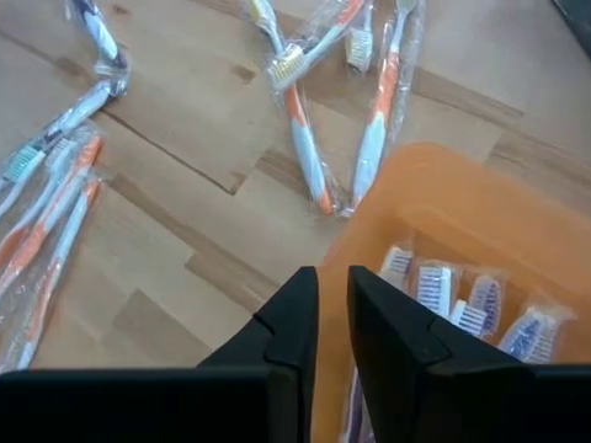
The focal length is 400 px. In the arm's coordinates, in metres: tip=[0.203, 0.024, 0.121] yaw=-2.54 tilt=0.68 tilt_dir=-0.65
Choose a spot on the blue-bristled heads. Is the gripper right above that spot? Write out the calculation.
Blue-bristled heads: at (473, 318)
Where the gripper would land: (377, 310)
Offset right in the image ≈ 0.048 m
Offset up in the image ≈ -0.006 m
Image right, in the arm's axes = (cos(yaw), sin(yaw)) = (cos(-2.54), sin(-2.54)) = (-0.824, -0.566)
Image up, in the arm's axes = (-sin(yaw), cos(yaw)) = (0.566, -0.824)
Move = offset right × image right + offset up × image up = 0.048 × (-0.824, -0.566) + (-0.006) × (0.566, -0.824) = (-0.043, -0.022) m
Goal = tip + move = (0.203, 0.024) + (-0.043, -0.022) = (0.160, 0.002) m
Distance to move = √((-0.043)² + (-0.022)²) = 0.048 m
Lined up (within 0.02 m)? 0.048 ≥ 0.02, so no
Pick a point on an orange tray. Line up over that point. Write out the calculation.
Orange tray: at (550, 263)
Where the gripper would land: (377, 310)
Offset right in the image ≈ 0.096 m
Offset up in the image ≈ 0.024 m
Image right, in the arm's axes = (cos(yaw), sin(yaw)) = (cos(-2.54), sin(-2.54)) = (-0.824, -0.566)
Image up, in the arm's axes = (-sin(yaw), cos(yaw)) = (0.566, -0.824)
Move = offset right × image right + offset up × image up = 0.096 × (-0.824, -0.566) + 0.024 × (0.566, -0.824) = (-0.066, -0.074) m
Goal = tip + move = (0.203, 0.024) + (-0.066, -0.074) = (0.137, -0.050) m
Distance to move = √((-0.066)² + (-0.074)²) = 0.099 m
Already lined up (within 0.02 m)? 0.099 ≥ 0.02, so no
